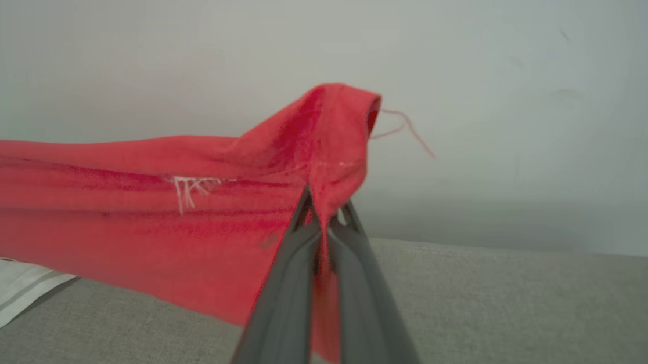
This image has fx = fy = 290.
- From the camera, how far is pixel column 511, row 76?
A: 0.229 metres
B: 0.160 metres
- A
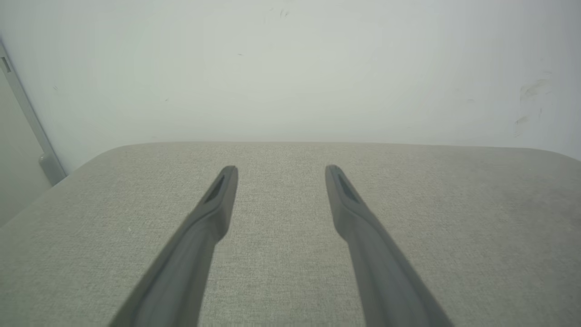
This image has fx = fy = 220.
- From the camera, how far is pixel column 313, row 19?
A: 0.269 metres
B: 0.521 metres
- B
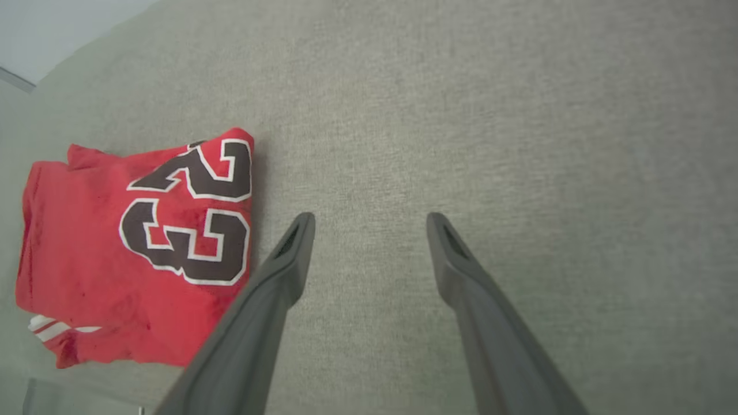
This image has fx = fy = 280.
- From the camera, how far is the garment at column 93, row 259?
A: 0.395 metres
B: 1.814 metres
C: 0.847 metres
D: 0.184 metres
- D
